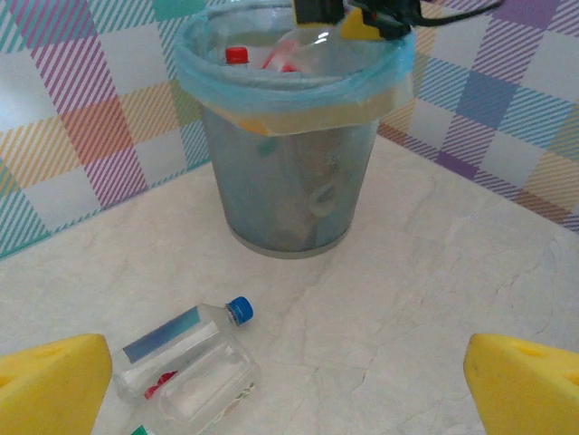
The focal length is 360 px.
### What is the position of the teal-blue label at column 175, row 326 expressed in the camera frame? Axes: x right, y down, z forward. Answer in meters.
(-0.121, 0.121, 0.396)

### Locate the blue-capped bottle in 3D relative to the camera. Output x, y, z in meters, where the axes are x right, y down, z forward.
(-0.126, 0.141, 0.377)

